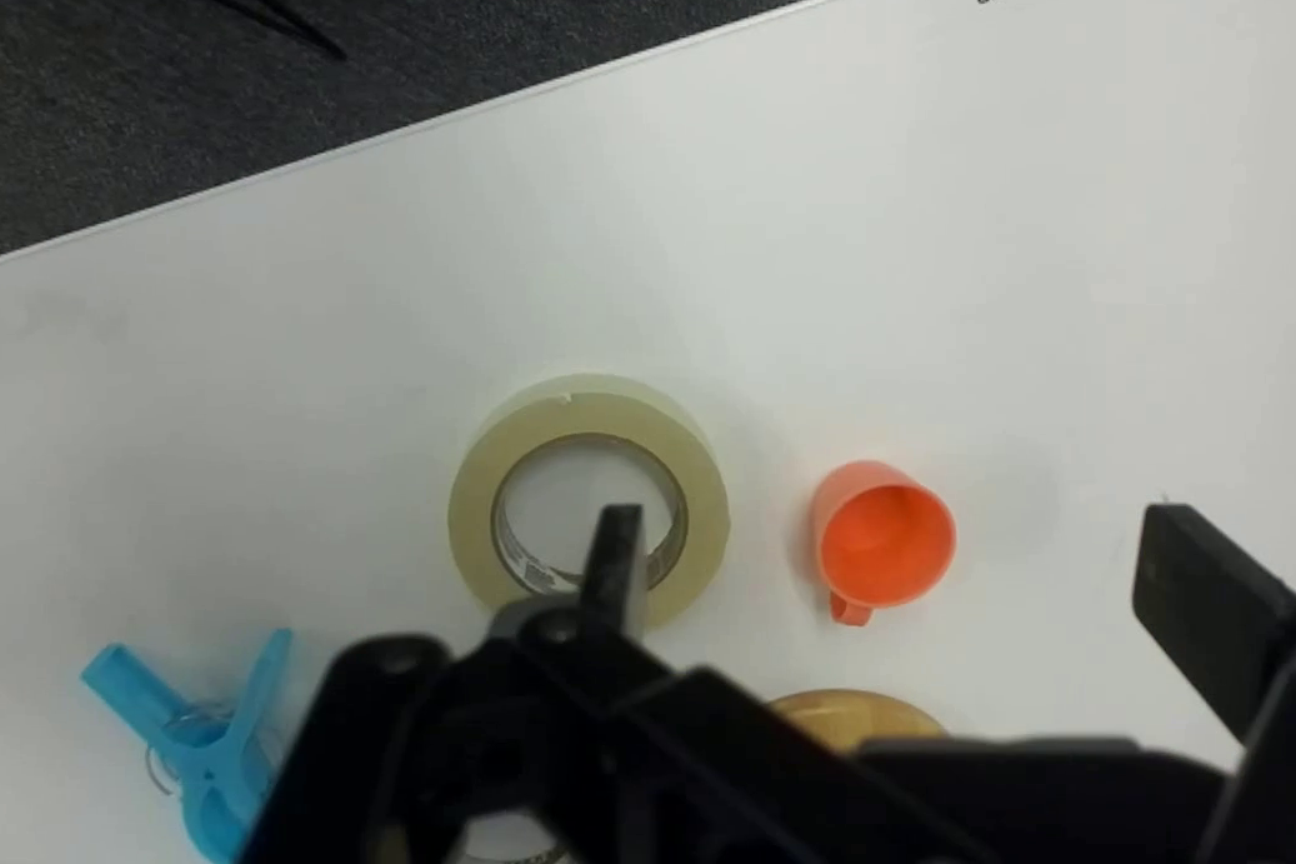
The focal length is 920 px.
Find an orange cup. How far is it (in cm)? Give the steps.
Position in the image: (881, 522)
Endpoints: (862, 461), (902, 603)
Apparent span = √((902 − 862)² + (603 − 461)²) = 148 px
Actual span ≈ 6.4 cm
Distance = focal length × actual span / apparent span = 920 × 6.4 / 148 = 39.8 cm
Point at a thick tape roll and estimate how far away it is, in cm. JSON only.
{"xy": [586, 409], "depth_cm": 36.6}
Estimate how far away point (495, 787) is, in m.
0.116
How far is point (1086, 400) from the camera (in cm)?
41.7
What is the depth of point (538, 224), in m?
0.368
